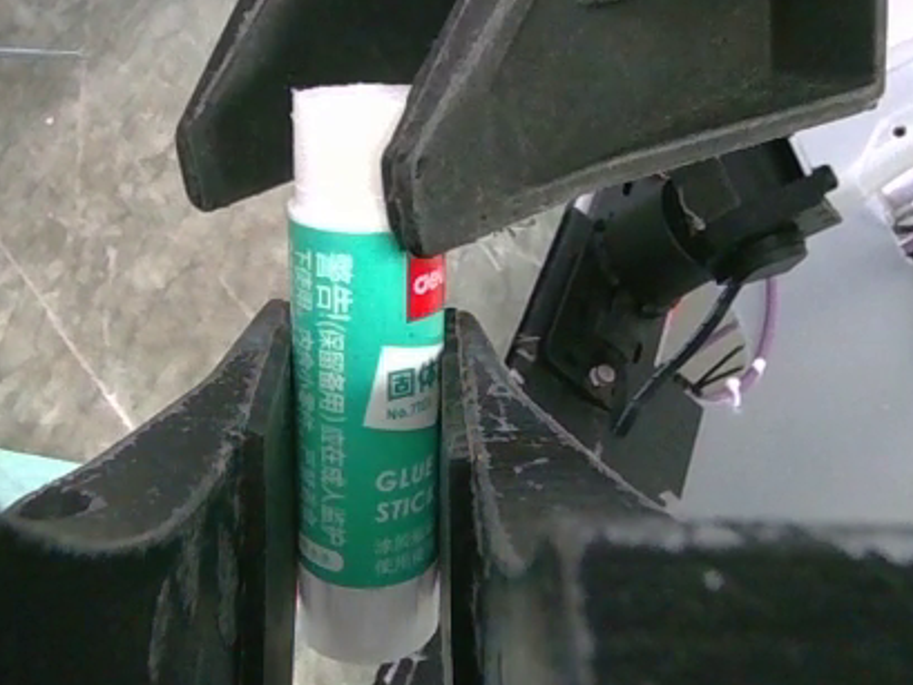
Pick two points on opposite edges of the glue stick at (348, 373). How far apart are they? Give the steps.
Actual span ≈ 1.7 cm
Edges: (295, 375), (436, 371)
Span in the image = √((436 − 295)² + (375 − 371)²) = 141 px
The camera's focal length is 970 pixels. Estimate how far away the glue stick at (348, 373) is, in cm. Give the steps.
Distance from the camera = focal length × actual span ÷ span in the image = 970 × 1.7 ÷ 141 = 11.7 cm
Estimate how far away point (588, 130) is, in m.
0.120
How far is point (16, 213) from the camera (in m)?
0.407
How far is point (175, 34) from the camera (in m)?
0.498
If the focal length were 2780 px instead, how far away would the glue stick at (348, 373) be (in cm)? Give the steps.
Distance from the camera = focal length × actual span ÷ span in the image = 2780 × 1.7 ÷ 141 = 33.5 cm
